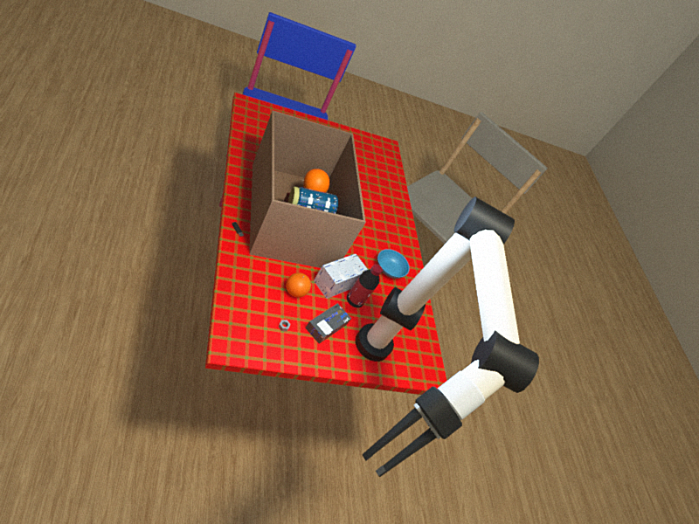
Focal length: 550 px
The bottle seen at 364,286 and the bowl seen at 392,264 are 0.9 feet apart.
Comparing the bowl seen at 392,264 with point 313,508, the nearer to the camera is the bowl seen at 392,264.
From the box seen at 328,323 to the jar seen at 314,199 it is 1.2 feet.
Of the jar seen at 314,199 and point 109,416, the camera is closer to the jar seen at 314,199.
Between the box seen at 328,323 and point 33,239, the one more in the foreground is the box seen at 328,323.
